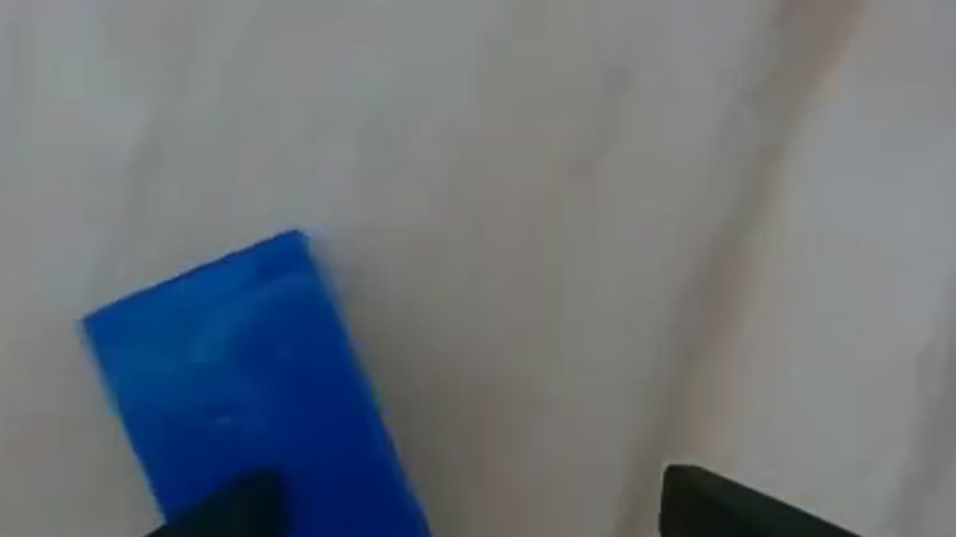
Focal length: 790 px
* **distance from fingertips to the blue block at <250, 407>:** 0.032 metres.
